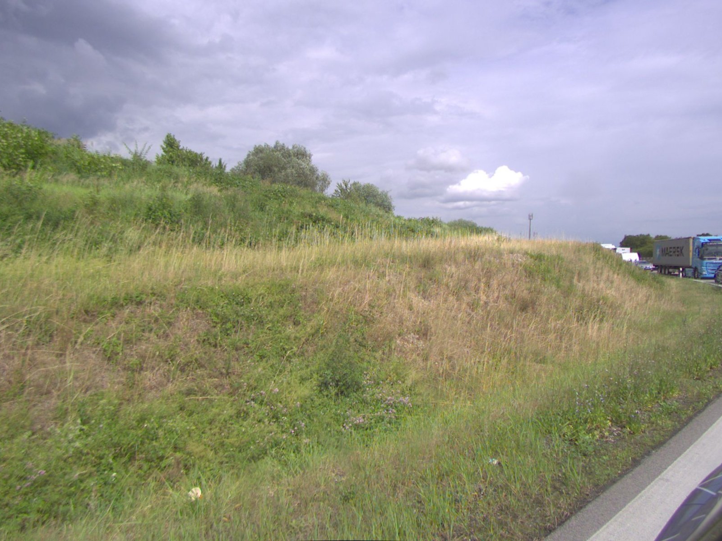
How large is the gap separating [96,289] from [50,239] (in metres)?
5.16

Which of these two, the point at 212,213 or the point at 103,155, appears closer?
the point at 212,213

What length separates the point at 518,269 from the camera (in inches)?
535

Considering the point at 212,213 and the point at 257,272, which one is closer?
the point at 257,272

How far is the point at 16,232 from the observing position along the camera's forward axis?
9318mm

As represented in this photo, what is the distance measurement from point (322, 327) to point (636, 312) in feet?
43.5

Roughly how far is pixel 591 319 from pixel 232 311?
10.1 metres

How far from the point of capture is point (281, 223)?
16.2 m

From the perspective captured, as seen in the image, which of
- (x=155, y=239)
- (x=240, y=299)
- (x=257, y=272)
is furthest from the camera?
(x=155, y=239)

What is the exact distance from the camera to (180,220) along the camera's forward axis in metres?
13.1

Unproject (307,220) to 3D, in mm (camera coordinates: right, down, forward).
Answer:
(-2129, -1887, 17637)

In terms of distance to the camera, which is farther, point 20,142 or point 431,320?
point 20,142

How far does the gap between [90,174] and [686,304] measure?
82.3ft

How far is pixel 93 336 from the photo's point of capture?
501 centimetres

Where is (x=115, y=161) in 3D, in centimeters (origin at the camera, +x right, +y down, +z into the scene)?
(-1076, -463, 1939)

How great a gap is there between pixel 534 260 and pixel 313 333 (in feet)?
35.5

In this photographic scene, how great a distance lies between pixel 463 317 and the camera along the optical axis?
9.31 meters

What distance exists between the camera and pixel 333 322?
703 cm

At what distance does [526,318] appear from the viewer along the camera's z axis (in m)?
10.5

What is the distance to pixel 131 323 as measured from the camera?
528 cm

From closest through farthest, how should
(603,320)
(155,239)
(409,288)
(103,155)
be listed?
(409,288) → (155,239) → (603,320) → (103,155)

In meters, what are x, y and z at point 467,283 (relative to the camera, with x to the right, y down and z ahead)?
(2.54, 0.31, 10.80)

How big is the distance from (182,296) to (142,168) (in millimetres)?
16843
